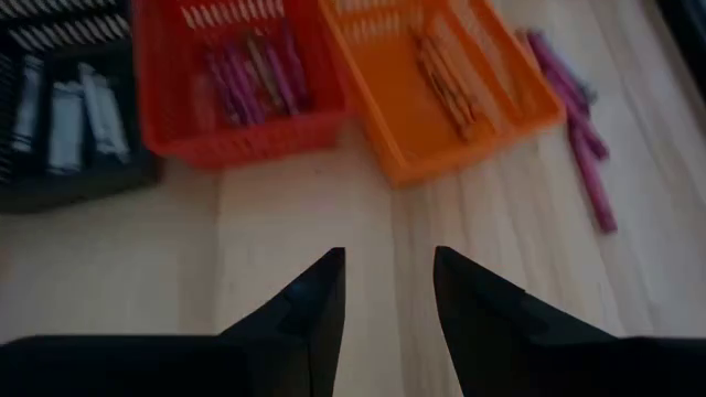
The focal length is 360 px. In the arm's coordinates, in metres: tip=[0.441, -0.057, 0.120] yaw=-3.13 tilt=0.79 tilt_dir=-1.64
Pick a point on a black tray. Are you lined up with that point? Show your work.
Black tray: pixel (35, 191)
Spot straight below the gripper: (360, 311)
Error right in the image: about -0.184 m
Error up in the image: about 0.058 m
Image right, in the arm's axes = (cos(yaw), sin(yaw)) = (cos(-3.13), sin(-3.13)) = (-1.000, -0.012)
Image up, in the arm's axes = (-sin(yaw), cos(yaw)) = (0.012, -1.000)
Move = error right * image right + error up * image up = -0.184 * (-1.000, -0.012) + 0.058 * (0.012, -1.000) = (0.185, -0.056) m
New position = tip + move = (0.441, -0.057) + (0.185, -0.056) = (0.626, -0.113) m
Distance to move = sqrt(0.185^2 + (-0.056)^2) = 0.193 m
Lined up (within 0.02 m)? 0.193 >= 0.02, so no
